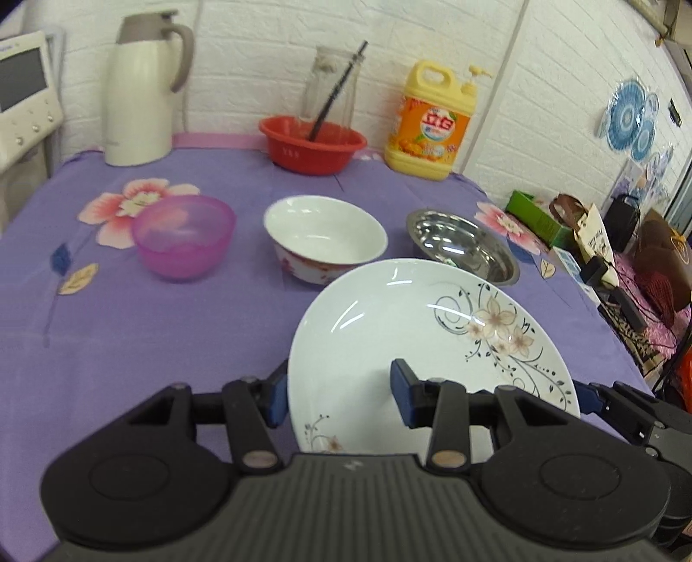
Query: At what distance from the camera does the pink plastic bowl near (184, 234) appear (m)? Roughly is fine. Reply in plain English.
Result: It's 0.30 metres away.
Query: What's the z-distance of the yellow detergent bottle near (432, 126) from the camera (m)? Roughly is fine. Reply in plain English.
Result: About 0.54 metres.
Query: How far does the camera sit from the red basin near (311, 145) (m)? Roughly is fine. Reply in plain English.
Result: It's 0.43 metres away.
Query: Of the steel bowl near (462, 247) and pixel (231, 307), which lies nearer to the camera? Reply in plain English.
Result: The nearer one is pixel (231, 307).
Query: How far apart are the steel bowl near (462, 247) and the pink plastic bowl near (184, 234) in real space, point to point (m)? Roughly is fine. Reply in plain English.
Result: Roughly 0.32 metres.
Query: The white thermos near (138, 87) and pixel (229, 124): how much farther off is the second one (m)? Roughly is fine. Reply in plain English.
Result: Roughly 0.21 metres.
